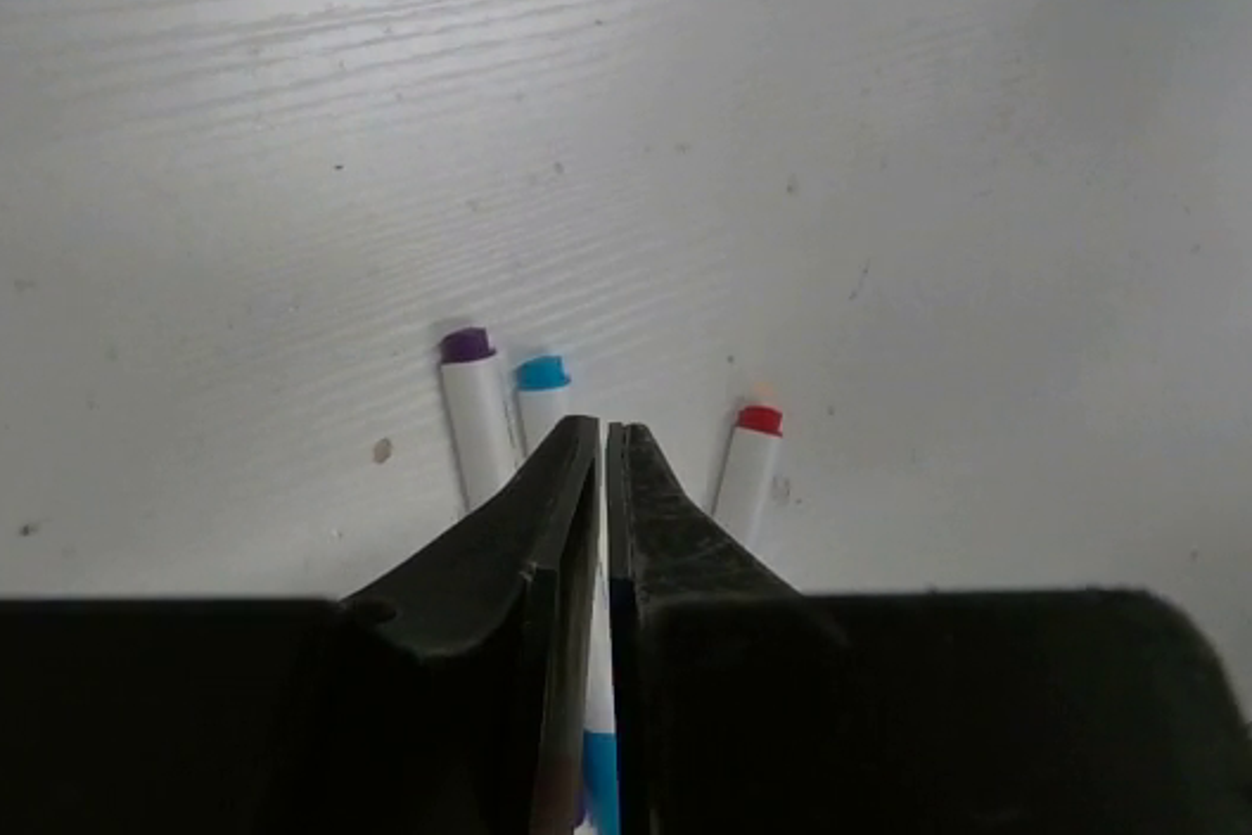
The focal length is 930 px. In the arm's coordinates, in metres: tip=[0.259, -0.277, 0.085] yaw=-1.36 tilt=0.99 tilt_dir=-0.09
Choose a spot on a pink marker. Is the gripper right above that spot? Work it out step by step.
Pink marker: at (759, 425)
Where the gripper would land: (487, 420)
Error right in the image ≈ 0.073 m
Error up in the image ≈ -0.003 m
Image right, in the arm's axes = (cos(yaw), sin(yaw)) = (cos(-1.36), sin(-1.36)) = (0.209, -0.978)
Image up, in the arm's axes = (-sin(yaw), cos(yaw)) = (0.978, 0.209)
Move = error right × image right + error up × image up = 0.073 × (0.209, -0.978) + (-0.003) × (0.978, 0.209) = (0.012, -0.072) m
Target = tip + move = (0.259, -0.277) + (0.012, -0.072) = (0.271, -0.349) m
Distance to move = √(0.012² + (-0.072)²) = 0.073 m
Lined up (within 0.02 m)? 0.073 ≥ 0.02, so no
